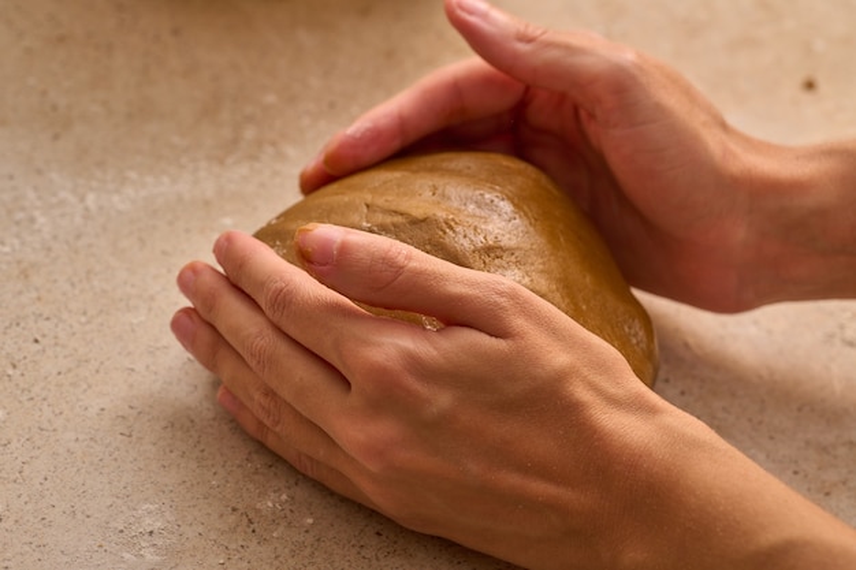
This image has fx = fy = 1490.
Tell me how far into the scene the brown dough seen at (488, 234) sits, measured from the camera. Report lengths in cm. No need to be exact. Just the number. 58
